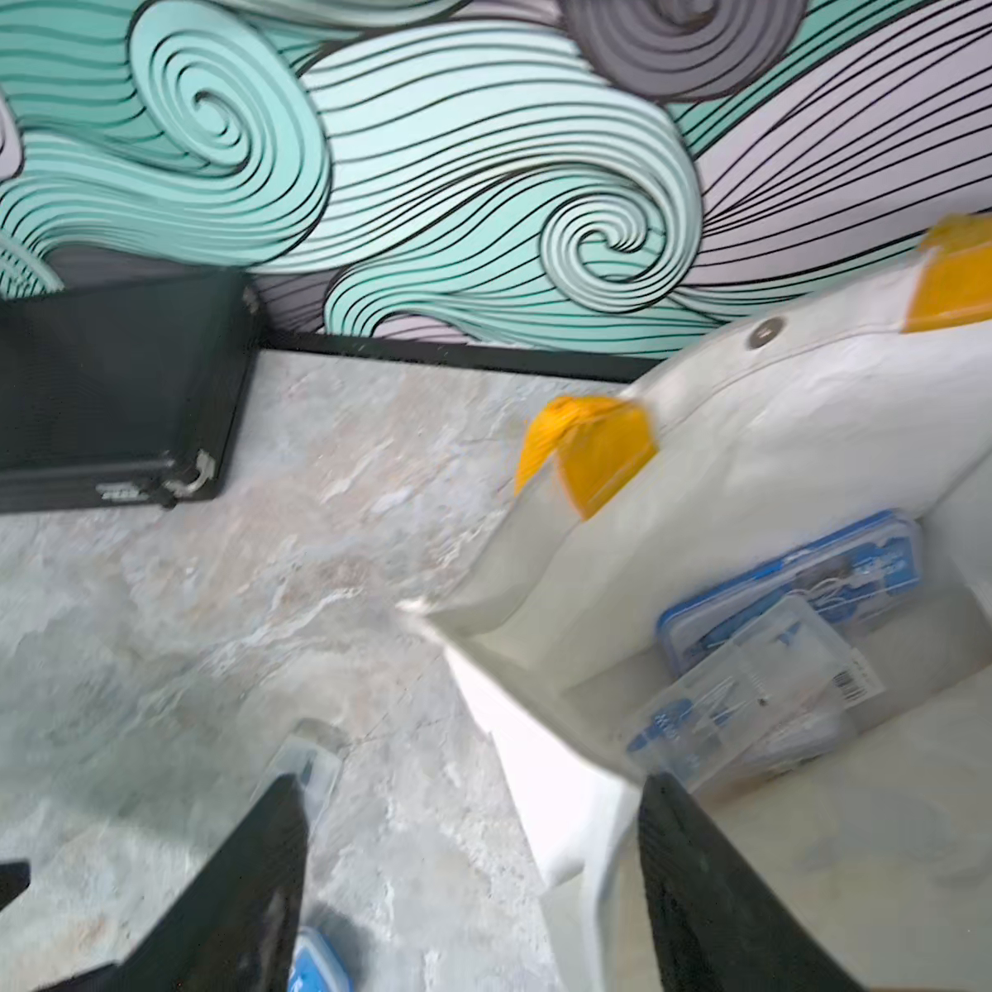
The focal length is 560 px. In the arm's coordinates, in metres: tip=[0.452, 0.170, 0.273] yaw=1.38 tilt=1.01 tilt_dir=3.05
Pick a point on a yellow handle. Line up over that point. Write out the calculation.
Yellow handle: pixel (590, 457)
Where the gripper would land: (537, 836)
Error right in the image ~ 0.035 m
Error up in the image ~ 0.098 m
Image right, in the arm's axes = (cos(yaw), sin(yaw)) = (cos(1.38), sin(1.38)) = (0.190, 0.982)
Image up, in the arm's axes = (-sin(yaw), cos(yaw)) = (-0.982, 0.190)
Move = error right * image right + error up * image up = 0.035 * (0.190, 0.982) + 0.098 * (-0.982, 0.190) = (-0.090, 0.053) m
New position = tip + move = (0.452, 0.170) + (-0.090, 0.053) = (0.362, 0.223) m
Distance to move = sqrt((-0.090)**2 + 0.053**2) = 0.104 m
Lined up already (within 0.02 m)? 0.104 >= 0.02, so no
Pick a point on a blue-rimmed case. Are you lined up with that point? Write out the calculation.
Blue-rimmed case: pixel (788, 584)
Where the gripper would land: (537, 836)
Error right in the image ~ 0.147 m
Error up in the image ~ 0.112 m
Image right, in the arm's axes = (cos(yaw), sin(yaw)) = (cos(1.38), sin(1.38)) = (0.190, 0.982)
Image up, in the arm's axes = (-sin(yaw), cos(yaw)) = (-0.982, 0.190)
Move = error right * image right + error up * image up = 0.147 * (0.190, 0.982) + 0.112 * (-0.982, 0.190) = (-0.082, 0.166) m
New position = tip + move = (0.452, 0.170) + (-0.082, 0.166) = (0.370, 0.336) m
Distance to move = sqrt((-0.082)**2 + 0.166**2) = 0.185 m
Lined up (within 0.02 m)? 0.185 >= 0.02, so no
